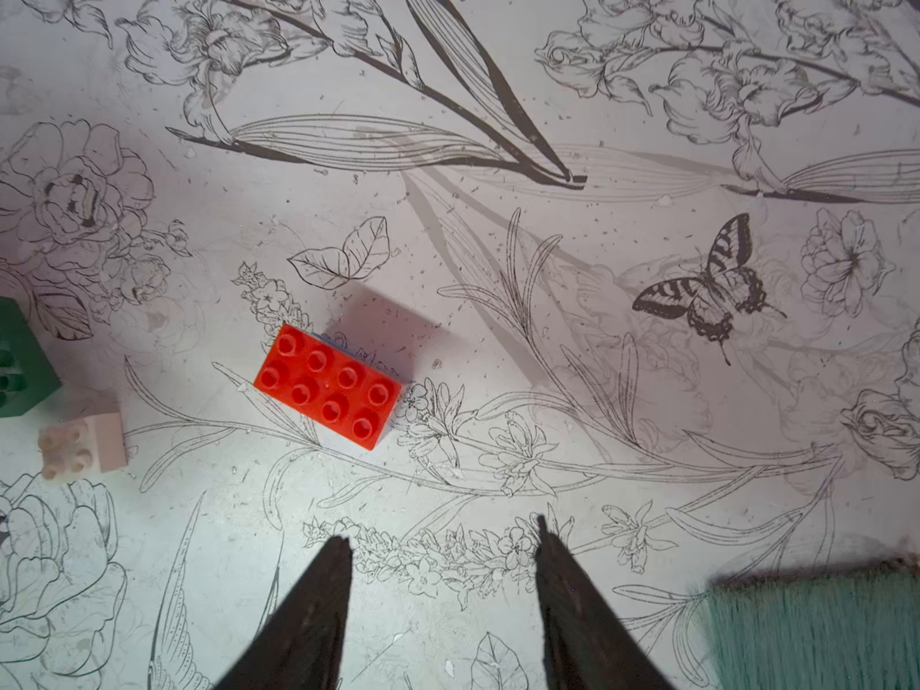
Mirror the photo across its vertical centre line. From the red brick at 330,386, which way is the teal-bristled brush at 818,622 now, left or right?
left

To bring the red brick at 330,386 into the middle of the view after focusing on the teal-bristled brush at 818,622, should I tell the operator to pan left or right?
left

